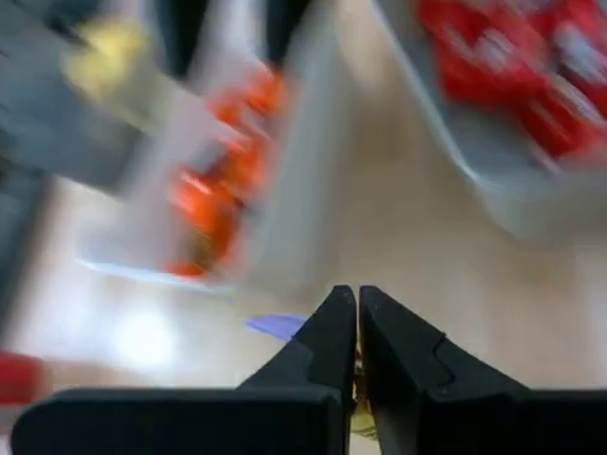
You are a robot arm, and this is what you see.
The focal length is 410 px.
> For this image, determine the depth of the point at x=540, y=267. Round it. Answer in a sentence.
From the lens, the point at x=540, y=267 is about 0.20 meters away.
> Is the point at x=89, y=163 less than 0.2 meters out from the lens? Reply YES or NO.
NO
